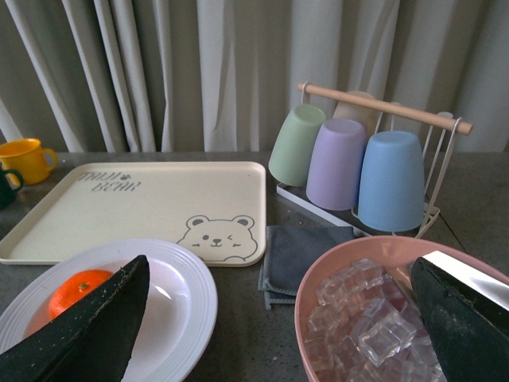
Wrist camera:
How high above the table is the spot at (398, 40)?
22.0 cm.
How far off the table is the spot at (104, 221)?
0.0 cm.
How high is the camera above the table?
30.3 cm.
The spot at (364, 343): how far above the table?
5.8 cm.
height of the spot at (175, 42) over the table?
22.0 cm.
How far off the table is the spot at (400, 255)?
8.0 cm.
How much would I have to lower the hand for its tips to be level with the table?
22.9 cm.
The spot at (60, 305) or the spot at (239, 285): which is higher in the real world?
The spot at (60, 305).
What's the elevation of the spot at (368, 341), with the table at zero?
5.8 cm.
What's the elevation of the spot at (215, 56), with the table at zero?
20.0 cm.
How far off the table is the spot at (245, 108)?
9.7 cm.
